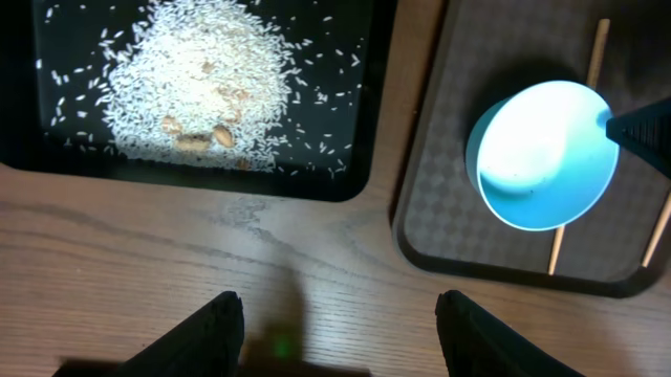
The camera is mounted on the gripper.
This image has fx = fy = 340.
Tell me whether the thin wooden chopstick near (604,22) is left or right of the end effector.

right

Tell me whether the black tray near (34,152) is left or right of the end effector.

left

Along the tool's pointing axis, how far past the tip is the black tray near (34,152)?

17.1cm

